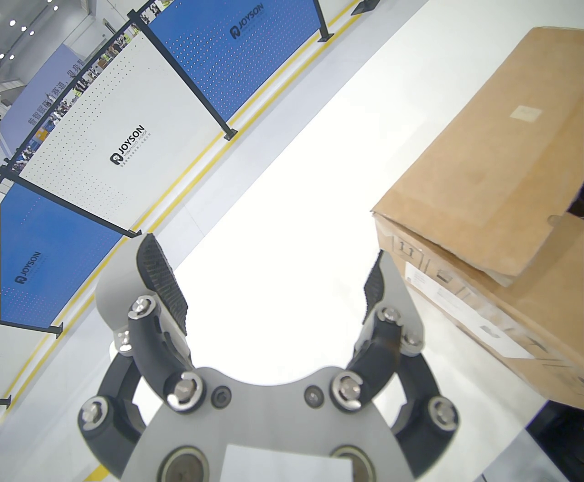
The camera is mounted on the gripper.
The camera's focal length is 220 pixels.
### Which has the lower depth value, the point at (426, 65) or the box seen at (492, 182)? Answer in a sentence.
The point at (426, 65) and the box seen at (492, 182) differ in depth, and the closer of them is the box seen at (492, 182).

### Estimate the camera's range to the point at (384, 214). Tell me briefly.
The point at (384, 214) is at a depth of 20.4 centimetres.

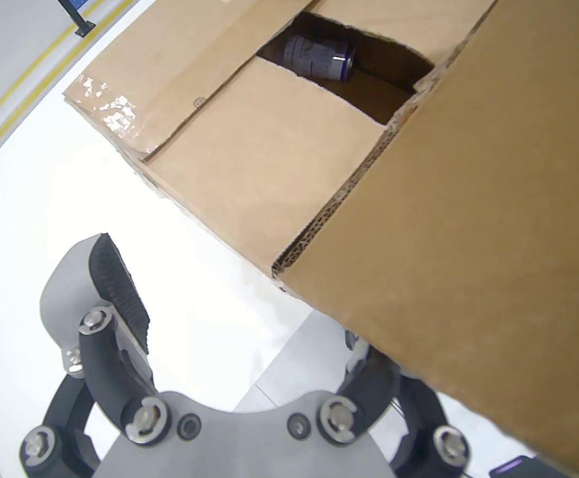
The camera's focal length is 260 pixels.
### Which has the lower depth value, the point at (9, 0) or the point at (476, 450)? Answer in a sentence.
The point at (9, 0) and the point at (476, 450) differ in depth, and the closer of them is the point at (476, 450).

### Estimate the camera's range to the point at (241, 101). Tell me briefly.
The point at (241, 101) is at a depth of 16.7 centimetres.

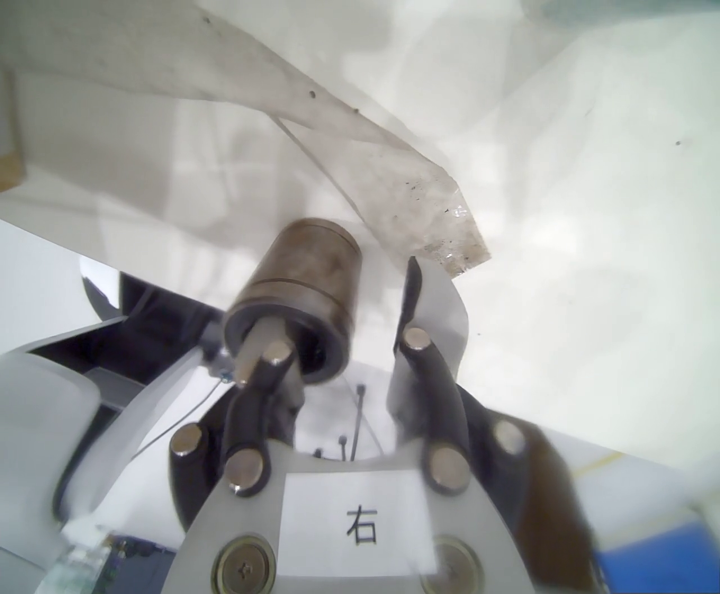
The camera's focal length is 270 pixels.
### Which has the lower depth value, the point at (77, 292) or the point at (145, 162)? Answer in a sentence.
The point at (77, 292) and the point at (145, 162) differ in depth, and the closer of them is the point at (145, 162).

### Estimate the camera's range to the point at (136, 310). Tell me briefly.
The point at (136, 310) is at a depth of 67.3 centimetres.

